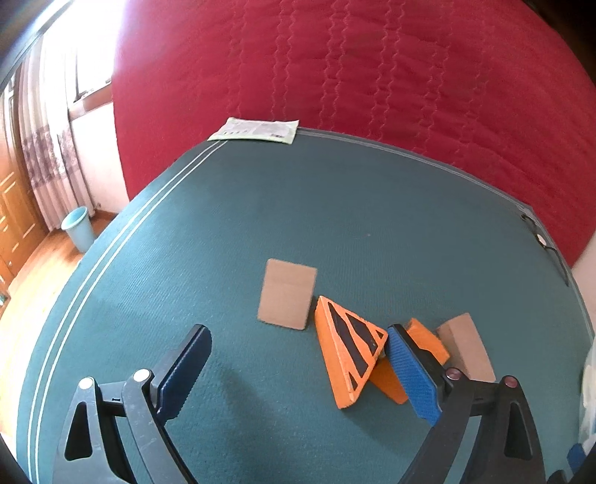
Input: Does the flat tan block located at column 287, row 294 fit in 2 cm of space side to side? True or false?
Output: false
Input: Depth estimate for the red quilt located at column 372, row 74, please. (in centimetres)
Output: Approximately 31.1 cm.
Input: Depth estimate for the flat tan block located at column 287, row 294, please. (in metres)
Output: It's 0.136 m away.
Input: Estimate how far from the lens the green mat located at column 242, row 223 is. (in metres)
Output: I'd estimate 0.201 m.
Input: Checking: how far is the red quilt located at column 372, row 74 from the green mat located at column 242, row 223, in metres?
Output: roughly 0.386 m
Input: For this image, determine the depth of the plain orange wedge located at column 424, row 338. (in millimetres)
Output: About 110 mm from the camera.
